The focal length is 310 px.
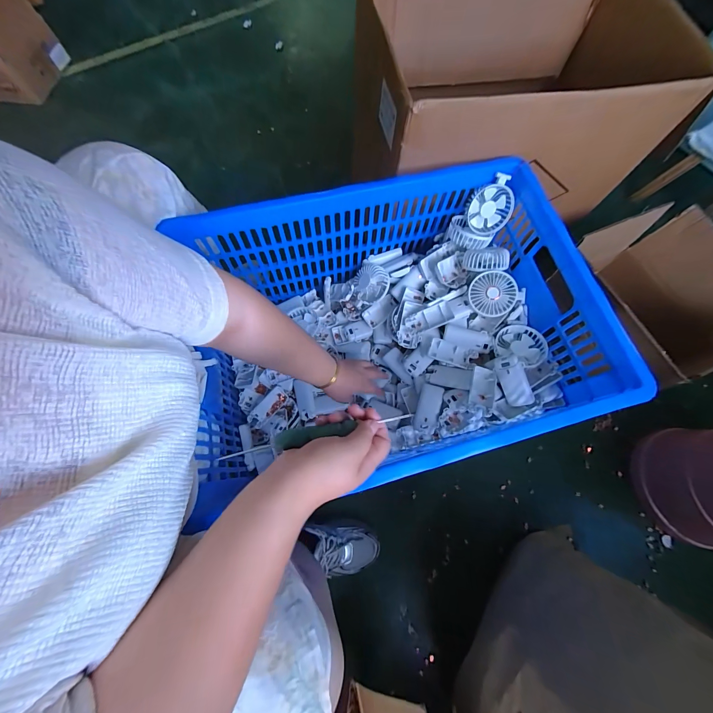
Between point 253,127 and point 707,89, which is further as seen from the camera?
point 253,127

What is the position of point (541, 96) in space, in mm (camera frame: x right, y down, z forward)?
(286, -402, 478)

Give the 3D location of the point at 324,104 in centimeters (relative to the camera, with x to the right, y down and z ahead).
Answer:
(-11.5, -89.9, 110.3)

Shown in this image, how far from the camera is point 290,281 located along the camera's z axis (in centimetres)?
70.2

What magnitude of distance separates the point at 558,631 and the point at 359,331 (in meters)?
0.605

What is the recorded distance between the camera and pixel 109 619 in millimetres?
198

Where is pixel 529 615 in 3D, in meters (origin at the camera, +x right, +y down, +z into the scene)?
(0.281, 0.421, 0.502)

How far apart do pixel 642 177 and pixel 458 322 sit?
0.864 meters

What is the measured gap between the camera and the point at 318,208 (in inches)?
21.01

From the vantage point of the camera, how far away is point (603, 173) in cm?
62.1

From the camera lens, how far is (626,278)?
0.790 metres

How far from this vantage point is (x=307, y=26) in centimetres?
119.3

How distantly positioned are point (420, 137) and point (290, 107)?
2.807ft

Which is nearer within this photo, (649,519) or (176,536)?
(176,536)

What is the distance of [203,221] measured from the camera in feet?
1.634

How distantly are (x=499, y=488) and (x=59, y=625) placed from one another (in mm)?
755

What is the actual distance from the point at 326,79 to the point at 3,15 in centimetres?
97.8

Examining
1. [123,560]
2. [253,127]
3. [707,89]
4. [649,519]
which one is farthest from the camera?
[253,127]

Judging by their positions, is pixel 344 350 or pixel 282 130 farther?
pixel 282 130

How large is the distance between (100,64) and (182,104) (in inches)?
13.46

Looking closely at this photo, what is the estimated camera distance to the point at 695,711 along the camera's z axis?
32.4 cm

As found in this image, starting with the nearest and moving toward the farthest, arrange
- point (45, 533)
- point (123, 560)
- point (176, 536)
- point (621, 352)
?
point (45, 533)
point (123, 560)
point (176, 536)
point (621, 352)

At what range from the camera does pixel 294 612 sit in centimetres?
30.2
